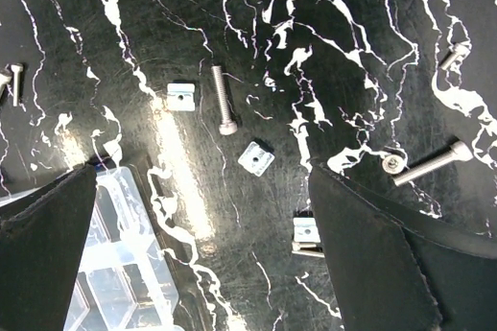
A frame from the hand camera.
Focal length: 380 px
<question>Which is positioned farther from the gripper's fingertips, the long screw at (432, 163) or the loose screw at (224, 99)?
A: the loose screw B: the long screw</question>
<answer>B</answer>
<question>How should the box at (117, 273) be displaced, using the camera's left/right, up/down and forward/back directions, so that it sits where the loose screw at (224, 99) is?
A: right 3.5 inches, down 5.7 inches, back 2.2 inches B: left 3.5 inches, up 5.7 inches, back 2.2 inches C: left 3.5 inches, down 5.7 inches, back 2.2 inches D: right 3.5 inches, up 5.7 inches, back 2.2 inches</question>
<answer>D</answer>
